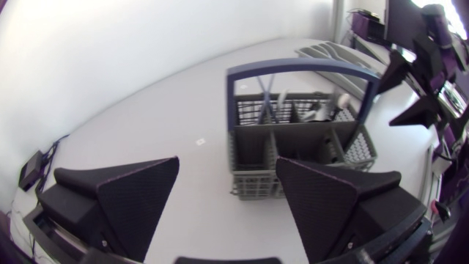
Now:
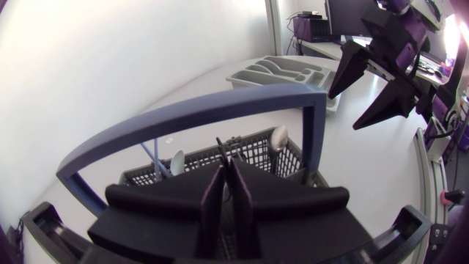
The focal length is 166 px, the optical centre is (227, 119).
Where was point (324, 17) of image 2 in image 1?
[381, 22]
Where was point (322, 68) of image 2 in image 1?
[371, 67]
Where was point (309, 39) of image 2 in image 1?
[364, 36]
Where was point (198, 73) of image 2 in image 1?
[264, 38]
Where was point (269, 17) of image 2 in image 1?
[334, 6]
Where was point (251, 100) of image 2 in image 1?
[352, 69]
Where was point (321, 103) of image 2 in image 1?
[374, 82]
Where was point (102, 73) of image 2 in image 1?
[183, 18]
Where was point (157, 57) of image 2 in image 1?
[234, 16]
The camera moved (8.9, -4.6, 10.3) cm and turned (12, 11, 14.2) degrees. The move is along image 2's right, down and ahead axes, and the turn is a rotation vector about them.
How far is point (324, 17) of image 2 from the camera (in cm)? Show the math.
In image 1: (381, 22)
Lens distortion: too large to triangulate
Depth ≈ 101.3 cm
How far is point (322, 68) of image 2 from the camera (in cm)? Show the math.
In image 1: (371, 67)
Lens distortion: too large to triangulate
Depth ≈ 52.8 cm
